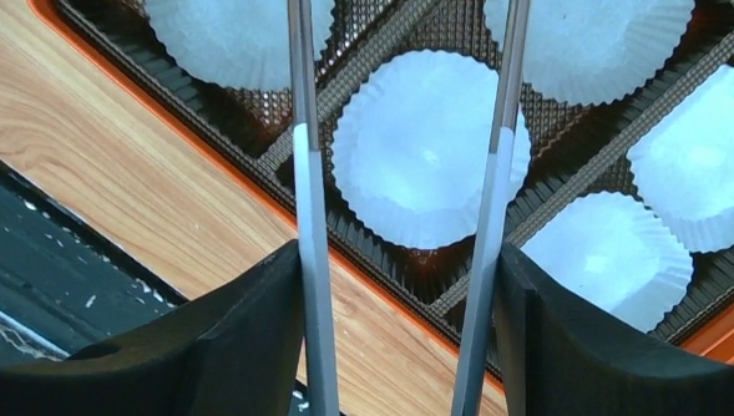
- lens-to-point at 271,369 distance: 11.4 centimeters
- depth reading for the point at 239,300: 10.2 centimeters
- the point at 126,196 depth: 29.0 centimeters
